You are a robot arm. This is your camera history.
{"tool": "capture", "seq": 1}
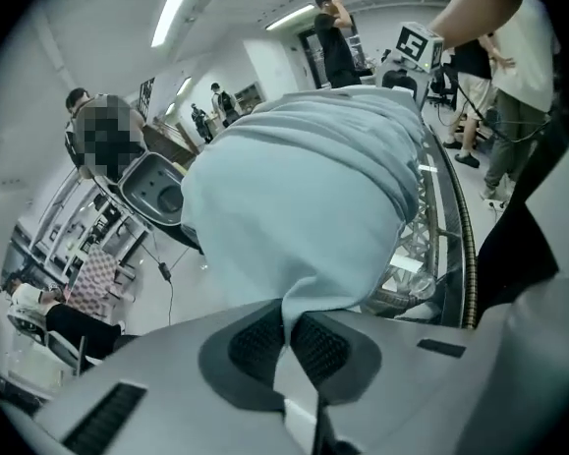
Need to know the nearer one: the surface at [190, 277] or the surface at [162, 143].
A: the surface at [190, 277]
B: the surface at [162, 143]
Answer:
A
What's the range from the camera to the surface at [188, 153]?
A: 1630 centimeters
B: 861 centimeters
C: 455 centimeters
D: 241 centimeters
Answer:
C
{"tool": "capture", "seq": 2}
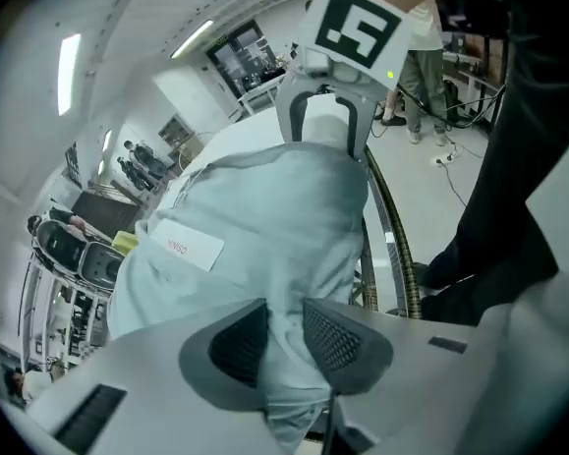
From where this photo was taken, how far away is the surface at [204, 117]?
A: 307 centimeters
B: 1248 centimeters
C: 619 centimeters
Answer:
A
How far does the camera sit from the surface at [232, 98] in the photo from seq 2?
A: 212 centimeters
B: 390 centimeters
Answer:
B
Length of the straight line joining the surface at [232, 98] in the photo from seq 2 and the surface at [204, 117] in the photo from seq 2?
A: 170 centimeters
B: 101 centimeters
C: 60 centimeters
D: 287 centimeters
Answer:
A
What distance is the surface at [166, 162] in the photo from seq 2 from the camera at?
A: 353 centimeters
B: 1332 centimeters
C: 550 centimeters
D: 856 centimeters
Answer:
A
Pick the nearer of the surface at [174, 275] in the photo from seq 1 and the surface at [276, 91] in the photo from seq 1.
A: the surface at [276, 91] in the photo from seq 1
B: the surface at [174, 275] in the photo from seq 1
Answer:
B
